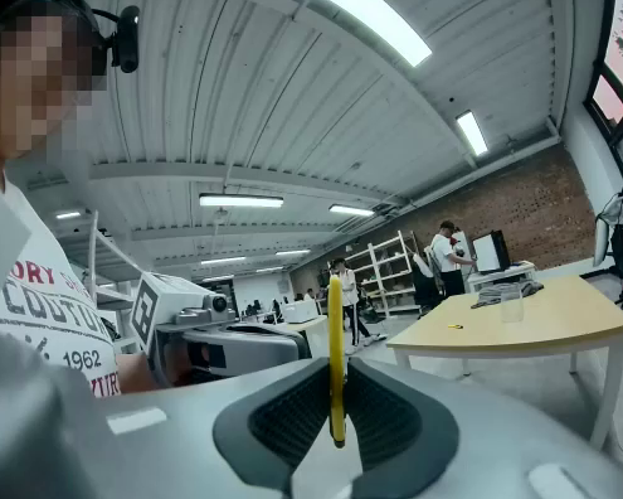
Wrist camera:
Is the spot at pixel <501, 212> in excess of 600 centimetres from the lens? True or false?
False.
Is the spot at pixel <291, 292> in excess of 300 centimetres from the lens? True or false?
True.
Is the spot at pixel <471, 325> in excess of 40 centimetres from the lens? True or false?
True.
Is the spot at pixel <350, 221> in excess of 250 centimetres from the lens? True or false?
True.
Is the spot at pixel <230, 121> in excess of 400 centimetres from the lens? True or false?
False.
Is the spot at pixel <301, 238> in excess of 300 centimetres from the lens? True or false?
True.
